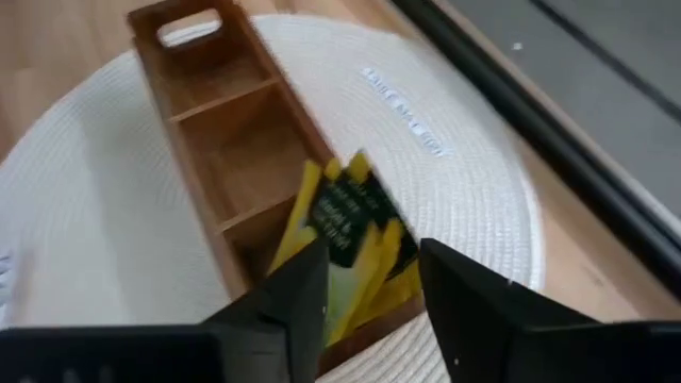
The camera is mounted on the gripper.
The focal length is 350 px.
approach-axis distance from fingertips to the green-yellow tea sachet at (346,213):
0.042m
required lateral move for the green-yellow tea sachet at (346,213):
Left
